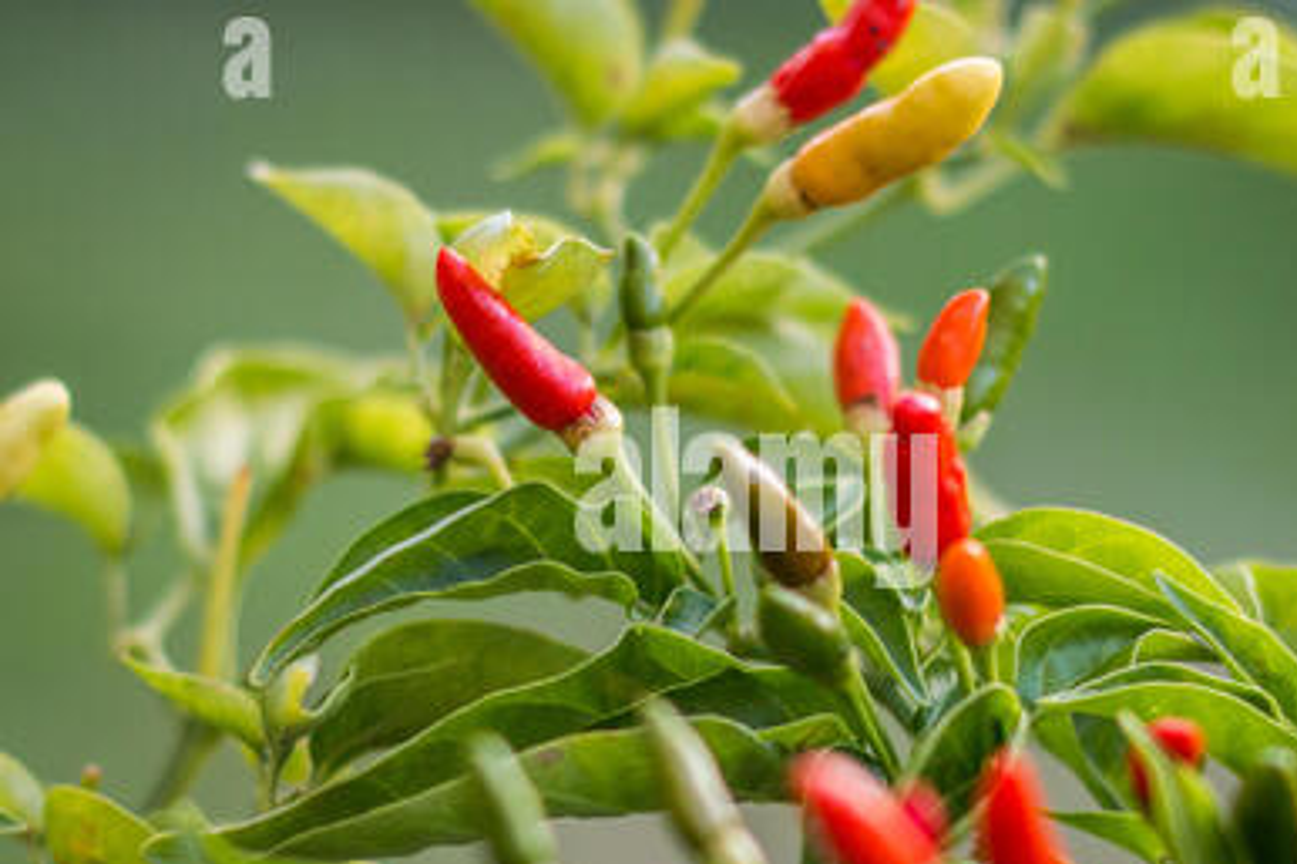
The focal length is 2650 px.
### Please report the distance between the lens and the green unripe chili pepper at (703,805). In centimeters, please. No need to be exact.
28

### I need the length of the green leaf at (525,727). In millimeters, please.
73

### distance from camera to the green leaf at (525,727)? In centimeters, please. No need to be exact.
34

